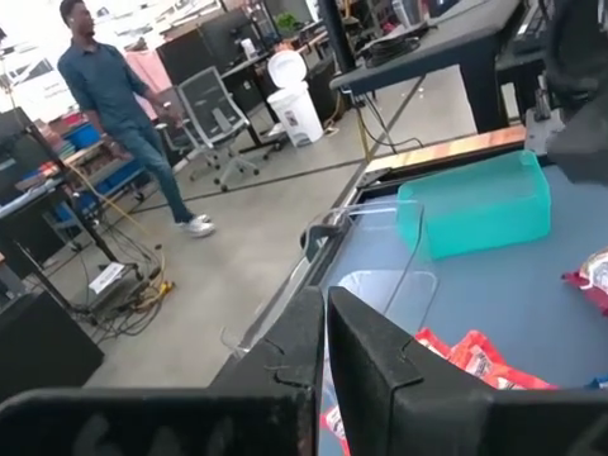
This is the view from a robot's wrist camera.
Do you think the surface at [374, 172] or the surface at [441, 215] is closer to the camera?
surface at [441, 215]
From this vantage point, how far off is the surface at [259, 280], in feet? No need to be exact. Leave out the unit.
8
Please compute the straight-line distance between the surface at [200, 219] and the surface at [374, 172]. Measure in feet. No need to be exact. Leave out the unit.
9
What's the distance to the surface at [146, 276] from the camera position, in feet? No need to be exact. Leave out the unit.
11
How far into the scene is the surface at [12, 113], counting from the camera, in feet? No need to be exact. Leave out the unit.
9
